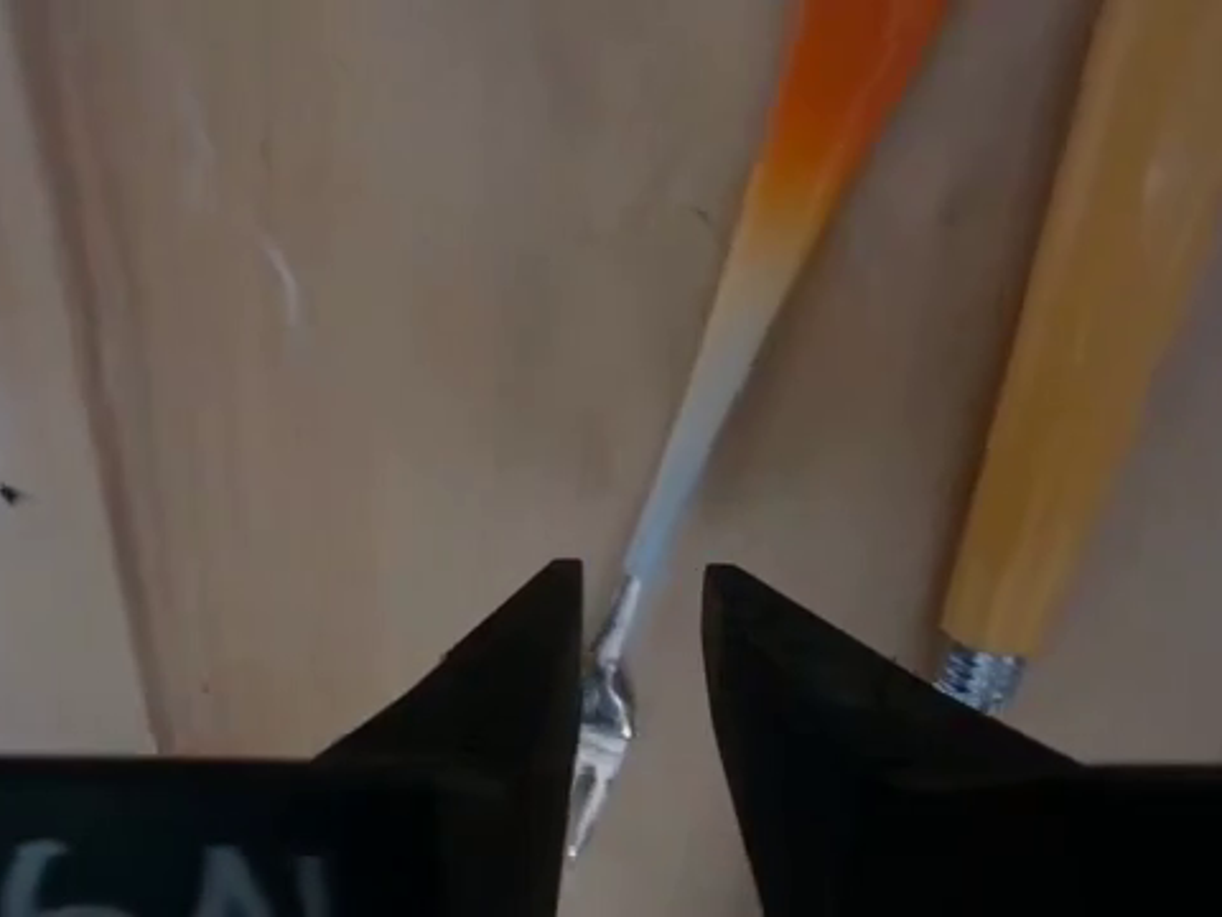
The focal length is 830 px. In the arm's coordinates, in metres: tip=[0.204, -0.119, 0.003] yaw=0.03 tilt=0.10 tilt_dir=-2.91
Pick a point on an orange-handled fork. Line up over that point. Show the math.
Orange-handled fork: pixel (782, 281)
Going straight down, the gripper lands at: (660, 540)
Gap right in the picture: about 0.014 m
Gap up in the picture: about 0.042 m
Picture right, in the arm's axes = (cos(yaw), sin(yaw)) = (cos(0.03), sin(0.03)) = (1.000, 0.030)
Picture up, in the arm's axes = (-sin(yaw), cos(yaw)) = (-0.030, 1.000)
Move = gap right * picture right + gap up * picture up = 0.014 * (1.000, 0.030) + 0.042 * (-0.030, 1.000) = (0.013, 0.042) m
Goal = tip + move = (0.204, -0.119) + (0.013, 0.042) = (0.217, -0.077) m
Length of the move = sqrt(0.013^2 + 0.042^2) = 0.044 m
Lined up before moving (within 0.02 m)? 0.044 >= 0.02, so no
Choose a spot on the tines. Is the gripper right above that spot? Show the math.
Tines: pixel (607, 727)
Going straight down, the gripper lands at: (660, 540)
Gap right in the picture: about -0.008 m
Gap up in the picture: about -0.039 m
Picture right, in the arm's axes = (cos(yaw), sin(yaw)) = (cos(0.03), sin(0.03)) = (1.000, 0.030)
Picture up, in the arm's axes = (-sin(yaw), cos(yaw)) = (-0.030, 1.000)
Move = gap right * picture right + gap up * picture up = -0.008 * (1.000, 0.030) + (-0.039) * (-0.030, 1.000) = (-0.007, -0.039) m
Goal = tip + move = (0.204, -0.119) + (-0.007, -0.039) = (0.197, -0.158) m
Length of the move = sqrt((-0.007)^2 + (-0.039)^2) = 0.040 m
Lined up (within 0.02 m)? 0.040 >= 0.02, so no
